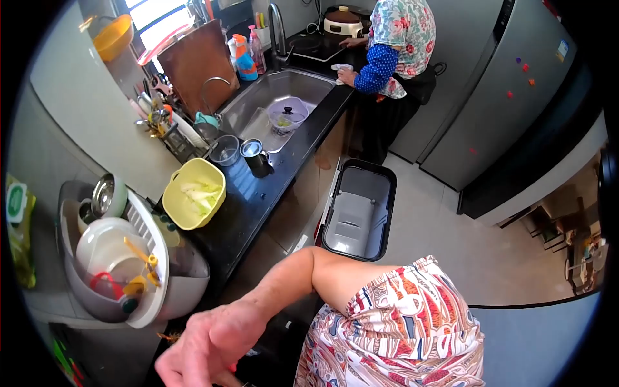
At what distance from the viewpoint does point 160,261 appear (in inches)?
11.29

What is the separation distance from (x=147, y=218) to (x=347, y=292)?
42.8 centimetres

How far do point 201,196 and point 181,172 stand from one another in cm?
11.1

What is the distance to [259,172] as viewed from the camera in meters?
0.69

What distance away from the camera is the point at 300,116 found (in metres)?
0.98

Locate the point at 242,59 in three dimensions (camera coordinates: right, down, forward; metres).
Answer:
(-0.320, -0.631, 0.741)

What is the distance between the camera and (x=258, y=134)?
0.97 m

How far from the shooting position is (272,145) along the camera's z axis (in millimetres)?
925

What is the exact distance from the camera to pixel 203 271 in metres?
0.48

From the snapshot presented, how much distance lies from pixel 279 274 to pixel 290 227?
0.99m

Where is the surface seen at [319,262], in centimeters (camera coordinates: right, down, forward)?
(1.4, 10.9, 30.0)

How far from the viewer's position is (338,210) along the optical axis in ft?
2.82

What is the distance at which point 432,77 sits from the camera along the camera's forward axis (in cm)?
60.3

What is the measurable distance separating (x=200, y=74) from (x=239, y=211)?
0.58m

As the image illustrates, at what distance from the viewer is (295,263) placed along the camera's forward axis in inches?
10.91

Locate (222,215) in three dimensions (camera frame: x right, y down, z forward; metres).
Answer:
(-0.287, 0.073, 0.599)
